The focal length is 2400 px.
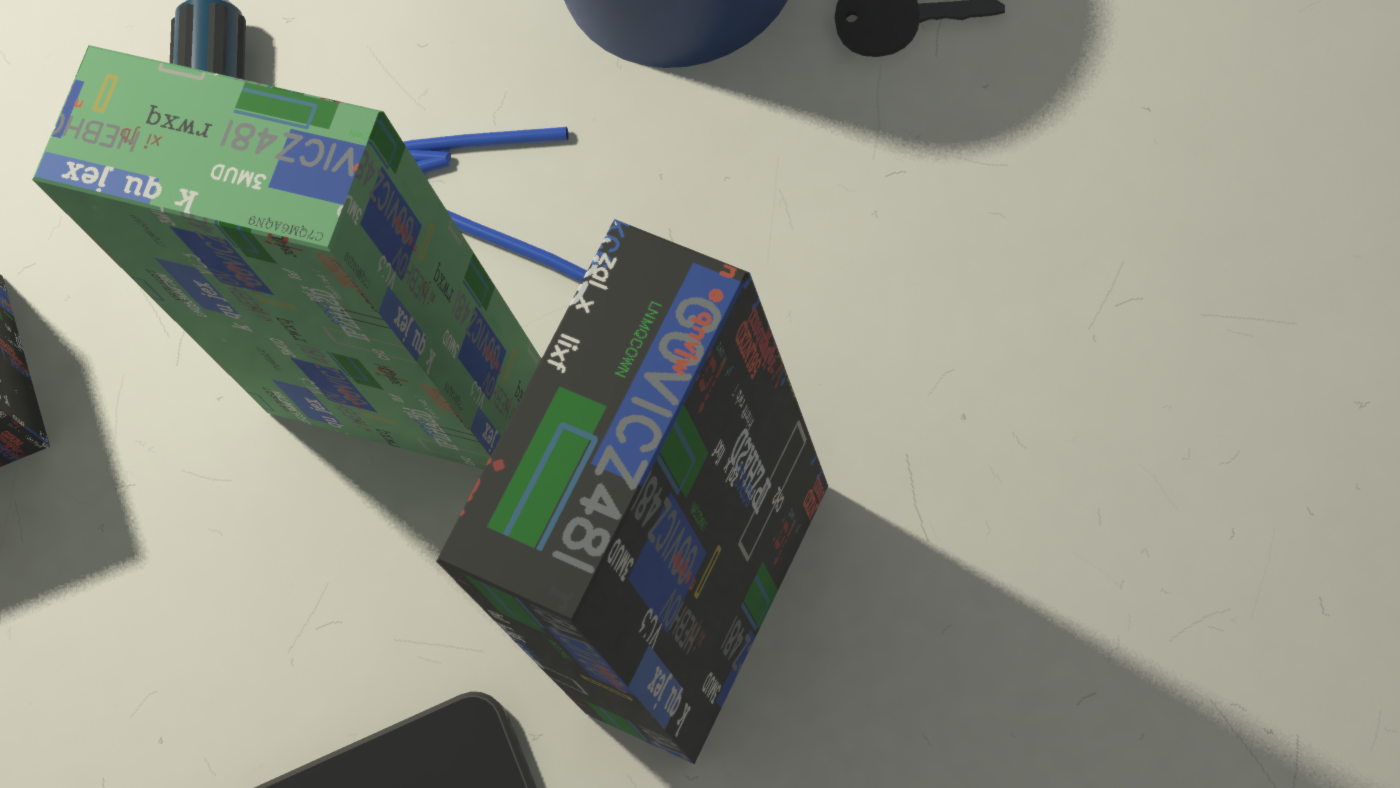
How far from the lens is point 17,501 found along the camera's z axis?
2.489 ft

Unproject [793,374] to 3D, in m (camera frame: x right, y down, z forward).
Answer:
(0.028, -0.006, 0.731)

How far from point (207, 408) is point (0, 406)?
0.064m

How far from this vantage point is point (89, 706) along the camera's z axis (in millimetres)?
732

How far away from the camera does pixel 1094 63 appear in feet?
2.459

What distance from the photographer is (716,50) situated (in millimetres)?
766

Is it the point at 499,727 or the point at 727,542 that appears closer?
the point at 727,542

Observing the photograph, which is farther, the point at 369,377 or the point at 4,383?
the point at 4,383

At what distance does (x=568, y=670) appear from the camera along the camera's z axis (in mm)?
625

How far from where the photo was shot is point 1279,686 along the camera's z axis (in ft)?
2.220

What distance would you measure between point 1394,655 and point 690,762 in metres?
0.202

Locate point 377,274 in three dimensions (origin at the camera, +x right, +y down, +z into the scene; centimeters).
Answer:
(-8.1, -3.0, 60.0)

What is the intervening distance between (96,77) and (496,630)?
0.214m

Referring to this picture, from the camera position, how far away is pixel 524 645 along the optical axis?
61.9 cm

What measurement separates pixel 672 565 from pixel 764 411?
5.1 cm

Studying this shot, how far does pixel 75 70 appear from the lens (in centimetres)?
80.8

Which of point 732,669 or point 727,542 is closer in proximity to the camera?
point 727,542
